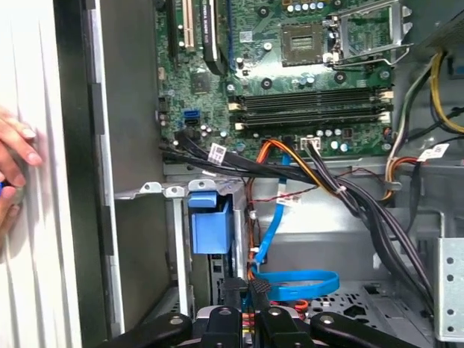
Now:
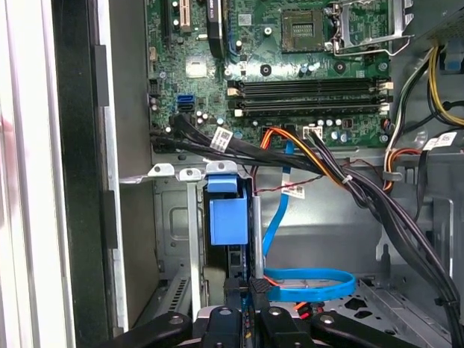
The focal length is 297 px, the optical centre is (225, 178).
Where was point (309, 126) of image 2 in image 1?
[307, 137]
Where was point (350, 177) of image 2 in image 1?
[343, 187]
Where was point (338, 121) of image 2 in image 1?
[337, 131]
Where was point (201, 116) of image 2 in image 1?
[205, 129]
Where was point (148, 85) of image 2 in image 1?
[158, 102]
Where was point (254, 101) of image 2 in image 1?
[255, 113]
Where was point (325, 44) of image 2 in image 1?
[324, 56]
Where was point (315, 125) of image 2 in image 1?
[314, 135]
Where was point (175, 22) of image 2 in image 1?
[181, 44]
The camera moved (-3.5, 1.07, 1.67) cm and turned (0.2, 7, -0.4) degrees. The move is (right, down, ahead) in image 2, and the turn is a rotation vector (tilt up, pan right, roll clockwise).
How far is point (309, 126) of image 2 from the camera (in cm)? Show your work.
Match in image 1: (307, 137)
Lens distortion: small
With the camera's turn undone = (307, 137) rotated by (-0.2, -7, 0.4) degrees = (269, 140)
Disparity in x = 269 − 309 = -40 px
Pixels from centre = 269 − 225 = 44 px
Depth = (focal length × move right − pixels from centre × move ahead) ÷ disparity = (297 × (-3.5) − 44 × 1.67) ÷ (-40) = (-1039.5 − 73.48) ÷ (-40) = -1112.98 ÷ (-40) = 27.8 cm
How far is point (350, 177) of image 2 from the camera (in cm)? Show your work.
Match in image 1: (343, 187)
Lens distortion: small
With the camera's turn undone = (343, 187) rotated by (-0.2, -7, 0.4) degrees = (303, 188)
Disparity in x = 303 − 350 = -47 px
Pixels from centre = 303 − 225 = 78 px
Depth = (focal length × move right − pixels from centre × move ahead) ÷ disparity = (297 × (-3.5) − 78 × 1.67) ÷ (-47) = (-1039.5 − 130.26) ÷ (-47) = -1169.76 ÷ (-47) = 24.9 cm
